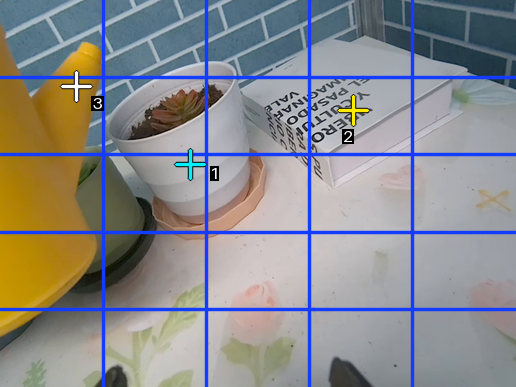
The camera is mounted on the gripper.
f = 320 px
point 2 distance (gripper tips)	307 millimetres
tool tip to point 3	179 millimetres
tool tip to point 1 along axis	201 millimetres
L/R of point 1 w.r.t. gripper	left
